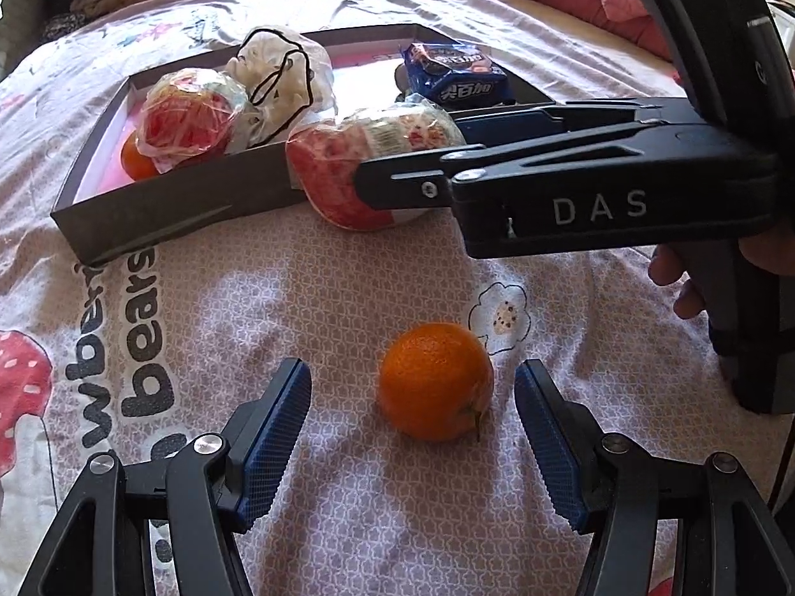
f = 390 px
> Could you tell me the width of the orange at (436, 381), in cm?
Approximately 4 cm.
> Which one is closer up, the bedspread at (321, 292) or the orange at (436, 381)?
The orange.
